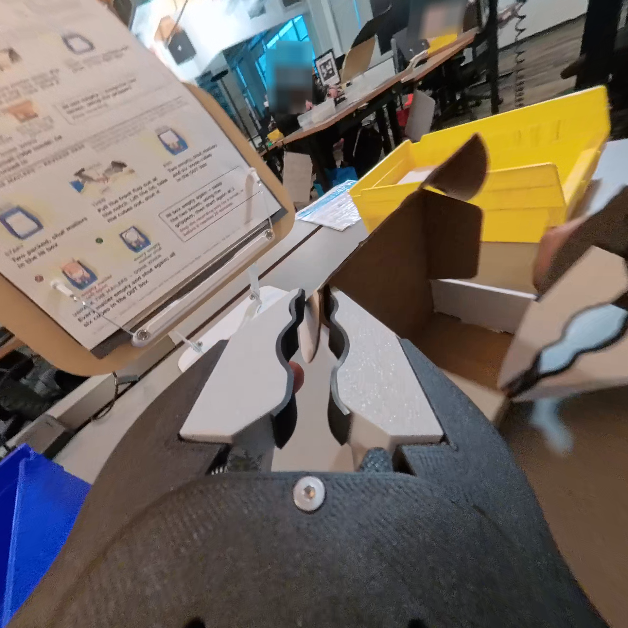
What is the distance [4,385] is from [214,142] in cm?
184.3

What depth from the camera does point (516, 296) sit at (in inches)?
8.85

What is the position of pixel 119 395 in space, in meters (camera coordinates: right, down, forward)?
(-0.363, 0.153, 0.491)

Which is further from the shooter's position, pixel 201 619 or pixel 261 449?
pixel 261 449

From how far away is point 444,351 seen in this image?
0.878ft

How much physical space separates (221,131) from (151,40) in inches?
247.76

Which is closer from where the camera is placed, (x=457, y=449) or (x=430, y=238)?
(x=457, y=449)

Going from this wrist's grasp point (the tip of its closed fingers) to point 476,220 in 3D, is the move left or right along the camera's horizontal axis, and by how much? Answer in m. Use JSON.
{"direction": "right", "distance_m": 0.122}

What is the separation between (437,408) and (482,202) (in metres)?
0.36

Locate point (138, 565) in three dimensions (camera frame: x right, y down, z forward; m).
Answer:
(-0.028, 0.040, 0.041)

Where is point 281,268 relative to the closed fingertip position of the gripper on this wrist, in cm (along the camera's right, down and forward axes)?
(-7.3, -8.8, 44.0)

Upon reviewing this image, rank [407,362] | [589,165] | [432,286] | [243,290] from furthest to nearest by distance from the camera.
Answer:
[243,290] → [589,165] → [432,286] → [407,362]

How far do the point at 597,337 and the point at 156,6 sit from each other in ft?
19.01

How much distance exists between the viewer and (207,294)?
12.56 inches

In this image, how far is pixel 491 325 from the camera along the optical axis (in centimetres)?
26.0

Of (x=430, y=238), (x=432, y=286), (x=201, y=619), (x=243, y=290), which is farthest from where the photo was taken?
(x=243, y=290)

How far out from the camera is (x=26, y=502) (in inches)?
9.15

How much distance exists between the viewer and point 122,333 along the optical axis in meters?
0.28

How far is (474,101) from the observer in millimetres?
3361

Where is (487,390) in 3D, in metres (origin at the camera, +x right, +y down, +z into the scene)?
(0.151, 0.067, 0.229)

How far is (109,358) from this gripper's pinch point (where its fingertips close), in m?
0.26

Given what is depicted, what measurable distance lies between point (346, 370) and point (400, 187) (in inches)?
15.11

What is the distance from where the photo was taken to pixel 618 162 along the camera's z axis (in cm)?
37.7

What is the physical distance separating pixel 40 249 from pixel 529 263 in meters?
0.53

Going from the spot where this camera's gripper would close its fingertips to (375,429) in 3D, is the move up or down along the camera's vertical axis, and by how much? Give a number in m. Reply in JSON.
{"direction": "down", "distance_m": 0.043}

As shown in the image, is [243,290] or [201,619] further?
[243,290]

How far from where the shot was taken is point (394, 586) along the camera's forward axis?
4.0cm
